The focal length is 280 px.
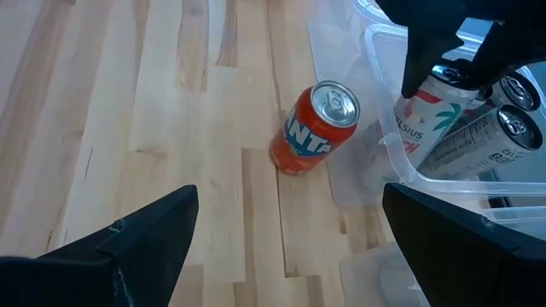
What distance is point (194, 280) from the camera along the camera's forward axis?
0.909 feet

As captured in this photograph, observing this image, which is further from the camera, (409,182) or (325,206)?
(325,206)

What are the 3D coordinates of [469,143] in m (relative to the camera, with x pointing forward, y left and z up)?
(0.302, -0.219, 0.010)

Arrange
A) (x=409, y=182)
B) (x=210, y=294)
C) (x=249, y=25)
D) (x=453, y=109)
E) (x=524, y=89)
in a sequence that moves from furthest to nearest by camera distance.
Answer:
(x=249, y=25)
(x=524, y=89)
(x=210, y=294)
(x=453, y=109)
(x=409, y=182)

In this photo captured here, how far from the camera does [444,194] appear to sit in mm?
231

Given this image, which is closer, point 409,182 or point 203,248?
point 409,182

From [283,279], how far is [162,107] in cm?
24.9

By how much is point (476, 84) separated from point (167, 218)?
0.922ft

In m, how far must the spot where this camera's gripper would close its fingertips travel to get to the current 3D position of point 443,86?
0.20

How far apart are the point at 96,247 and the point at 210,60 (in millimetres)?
372

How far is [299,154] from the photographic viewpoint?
0.31 metres

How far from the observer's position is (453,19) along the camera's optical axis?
0.633 feet

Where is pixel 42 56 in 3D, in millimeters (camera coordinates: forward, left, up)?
(323, 269, 113)

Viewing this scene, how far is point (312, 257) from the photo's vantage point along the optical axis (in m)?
0.32

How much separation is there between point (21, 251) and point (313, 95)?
30.1 centimetres

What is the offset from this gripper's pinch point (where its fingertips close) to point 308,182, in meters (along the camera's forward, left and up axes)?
(0.253, -0.039, -0.020)

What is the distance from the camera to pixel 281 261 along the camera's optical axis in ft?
1.02

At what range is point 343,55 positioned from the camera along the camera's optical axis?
48.5cm

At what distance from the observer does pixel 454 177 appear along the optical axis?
1.102 ft

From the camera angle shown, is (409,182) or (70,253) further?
(409,182)

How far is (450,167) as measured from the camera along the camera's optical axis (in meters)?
0.33

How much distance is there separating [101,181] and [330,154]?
0.28m

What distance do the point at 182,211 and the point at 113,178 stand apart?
9.67 inches

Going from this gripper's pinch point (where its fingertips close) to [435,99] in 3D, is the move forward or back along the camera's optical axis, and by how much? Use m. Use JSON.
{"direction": "forward", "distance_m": 0.137}

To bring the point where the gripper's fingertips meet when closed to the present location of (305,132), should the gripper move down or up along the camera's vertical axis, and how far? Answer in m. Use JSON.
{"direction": "up", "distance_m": 0.038}

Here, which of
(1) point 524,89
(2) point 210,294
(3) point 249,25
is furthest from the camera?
(3) point 249,25

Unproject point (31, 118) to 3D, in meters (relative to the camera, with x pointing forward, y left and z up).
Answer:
(0.292, 0.255, 0.036)
